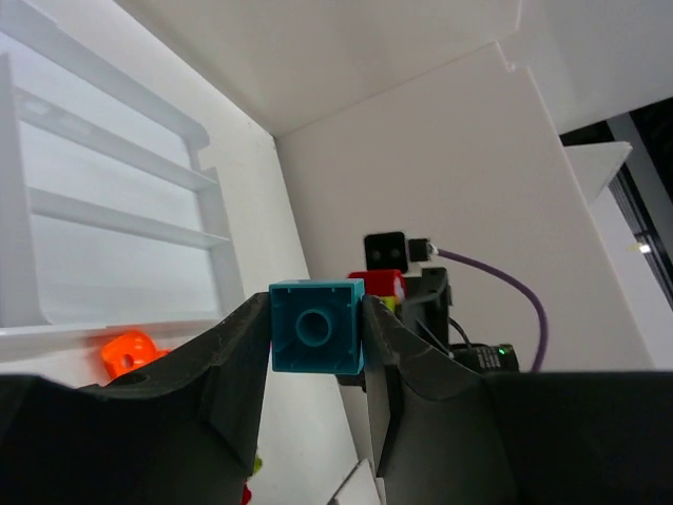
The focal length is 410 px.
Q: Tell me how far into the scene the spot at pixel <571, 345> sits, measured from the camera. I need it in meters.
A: Around 0.730 meters.
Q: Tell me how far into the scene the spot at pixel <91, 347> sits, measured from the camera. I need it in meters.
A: Around 0.326 meters.
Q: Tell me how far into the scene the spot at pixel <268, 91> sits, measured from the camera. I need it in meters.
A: Around 0.786 meters.
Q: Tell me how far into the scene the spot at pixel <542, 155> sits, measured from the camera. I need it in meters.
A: Around 0.792 meters.
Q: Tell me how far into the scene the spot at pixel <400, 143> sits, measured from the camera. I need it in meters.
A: Around 0.878 meters.
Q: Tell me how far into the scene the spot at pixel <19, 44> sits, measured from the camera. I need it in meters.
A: Around 0.352 meters.
